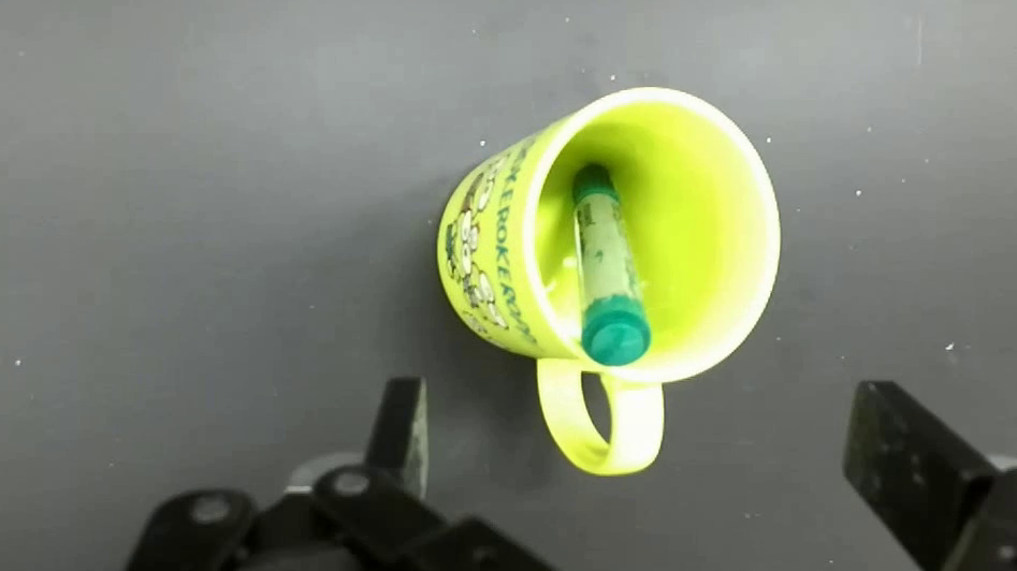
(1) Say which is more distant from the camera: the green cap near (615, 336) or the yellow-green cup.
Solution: the yellow-green cup
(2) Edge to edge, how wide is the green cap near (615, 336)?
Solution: 1.8 cm
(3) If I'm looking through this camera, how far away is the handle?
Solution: 25.3 cm
